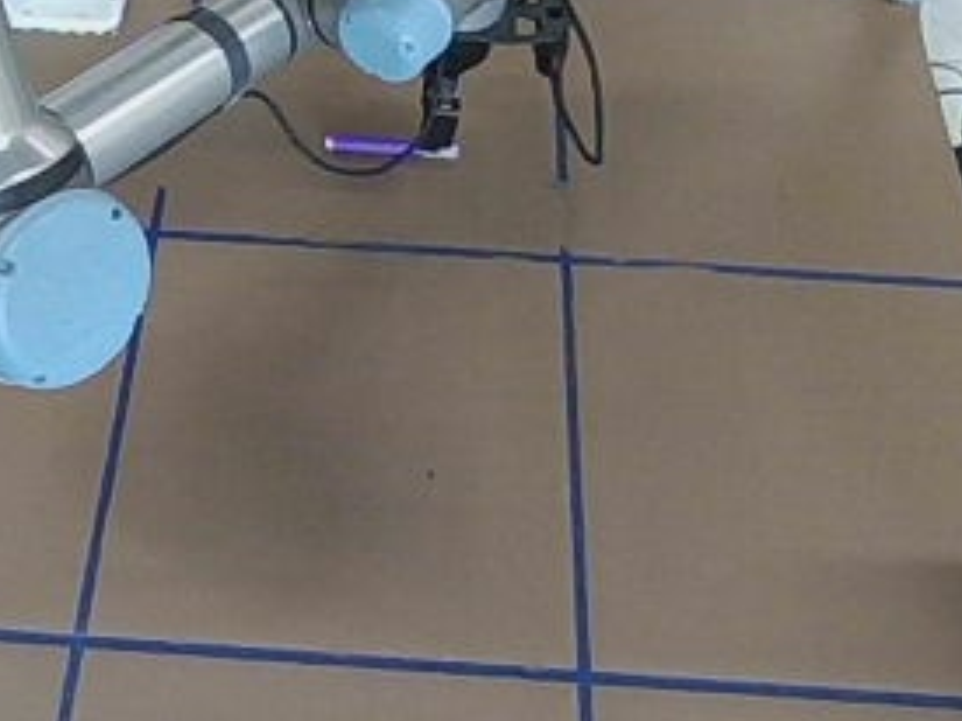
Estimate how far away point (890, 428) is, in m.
1.135
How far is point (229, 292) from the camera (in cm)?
121.9
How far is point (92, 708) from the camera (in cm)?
99.3
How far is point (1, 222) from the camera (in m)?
0.696
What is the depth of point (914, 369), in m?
1.168
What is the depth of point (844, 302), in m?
1.211
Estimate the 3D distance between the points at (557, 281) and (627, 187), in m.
0.144
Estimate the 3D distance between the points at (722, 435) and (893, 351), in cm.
19.2
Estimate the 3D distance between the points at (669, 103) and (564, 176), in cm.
16.0
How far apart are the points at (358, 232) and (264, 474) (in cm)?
27.3
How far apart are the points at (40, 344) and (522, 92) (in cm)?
77.6
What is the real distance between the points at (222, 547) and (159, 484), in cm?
7.9
